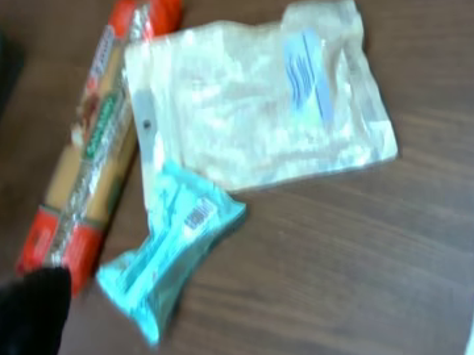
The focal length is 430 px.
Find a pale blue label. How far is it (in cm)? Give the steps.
Position in the image: (304, 51)
Edge pixels: (289, 80), (325, 74)
Span in the image = √((325 - 289)² + (80 - 74)²) = 36 px
True span ≈ 2.9 cm
Distance from the camera = focal length × true span / span in the image = 430 × 2.9 / 36 = 34.6 cm
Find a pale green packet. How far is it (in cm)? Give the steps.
Position in the image: (195, 212)
Edge pixels: (122, 310), (209, 181)
Span in the image = √((209 - 122)² + (310 - 181)²) = 156 px
True span ≈ 12.2 cm
Distance from the camera = focal length × true span / span in the image = 430 × 12.2 / 156 = 33.6 cm
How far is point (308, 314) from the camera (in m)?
0.30
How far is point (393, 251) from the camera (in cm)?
29.1
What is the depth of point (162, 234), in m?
0.34
